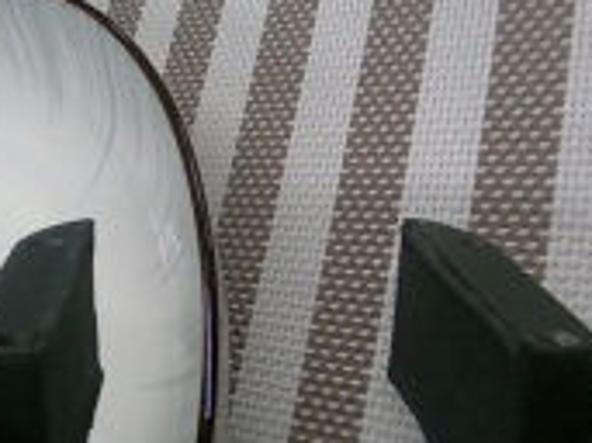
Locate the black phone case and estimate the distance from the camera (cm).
Not in view.

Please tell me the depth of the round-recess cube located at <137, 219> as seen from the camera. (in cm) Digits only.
Not in frame.

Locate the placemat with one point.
<576, 29>

